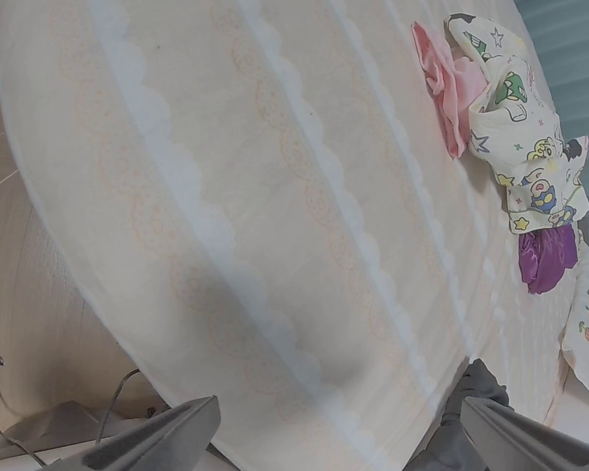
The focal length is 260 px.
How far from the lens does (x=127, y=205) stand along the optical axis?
0.341ft

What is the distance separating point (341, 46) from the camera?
0.166m

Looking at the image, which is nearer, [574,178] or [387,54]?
[387,54]

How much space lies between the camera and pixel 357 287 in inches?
6.15

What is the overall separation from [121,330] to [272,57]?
159mm

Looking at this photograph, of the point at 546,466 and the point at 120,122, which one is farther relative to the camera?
the point at 120,122

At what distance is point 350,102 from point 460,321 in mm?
218

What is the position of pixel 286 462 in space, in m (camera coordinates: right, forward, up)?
(-0.010, 0.126, -0.136)

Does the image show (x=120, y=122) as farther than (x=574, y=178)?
No

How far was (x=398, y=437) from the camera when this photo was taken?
166 millimetres

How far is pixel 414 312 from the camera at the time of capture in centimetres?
18.2

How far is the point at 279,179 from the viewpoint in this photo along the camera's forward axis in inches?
5.36

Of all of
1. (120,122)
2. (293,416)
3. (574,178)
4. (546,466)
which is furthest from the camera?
(574,178)

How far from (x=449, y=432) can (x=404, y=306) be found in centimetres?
12.6

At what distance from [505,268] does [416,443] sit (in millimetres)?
246

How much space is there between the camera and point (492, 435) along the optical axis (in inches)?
2.07

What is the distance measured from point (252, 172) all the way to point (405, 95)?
154 millimetres

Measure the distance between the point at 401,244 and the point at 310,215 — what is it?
0.077 metres

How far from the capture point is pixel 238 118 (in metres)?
0.127

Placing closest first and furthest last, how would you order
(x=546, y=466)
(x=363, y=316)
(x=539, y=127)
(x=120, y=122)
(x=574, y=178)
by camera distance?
(x=546, y=466)
(x=120, y=122)
(x=363, y=316)
(x=539, y=127)
(x=574, y=178)

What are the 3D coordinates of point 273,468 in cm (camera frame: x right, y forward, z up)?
(-1.9, 12.4, -13.9)

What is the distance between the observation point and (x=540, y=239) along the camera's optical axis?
0.988 feet

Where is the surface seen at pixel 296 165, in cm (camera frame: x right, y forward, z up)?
(0.1, 14.2, 3.7)
